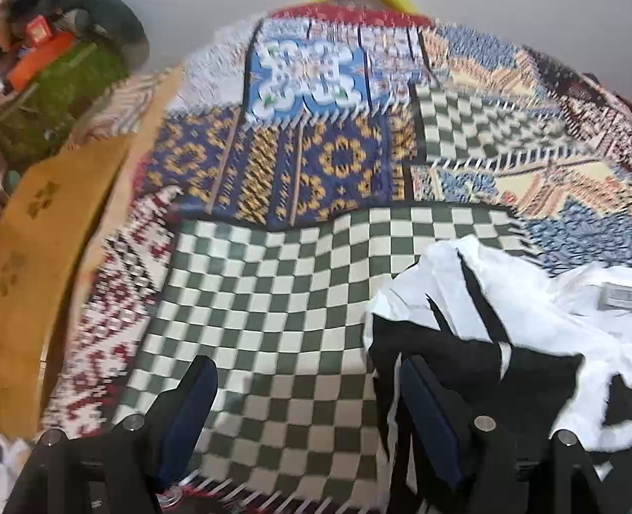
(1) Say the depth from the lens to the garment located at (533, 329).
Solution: 0.110 m
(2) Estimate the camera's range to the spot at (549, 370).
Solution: 0.096 m
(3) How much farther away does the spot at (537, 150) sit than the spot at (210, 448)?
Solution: 0.068 m
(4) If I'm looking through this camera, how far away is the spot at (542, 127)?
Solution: 0.246 m
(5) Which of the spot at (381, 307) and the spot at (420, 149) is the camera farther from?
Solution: The spot at (420, 149)
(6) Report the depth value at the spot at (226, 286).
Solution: 0.230 m
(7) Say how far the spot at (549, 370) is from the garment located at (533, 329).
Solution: 0.021 m
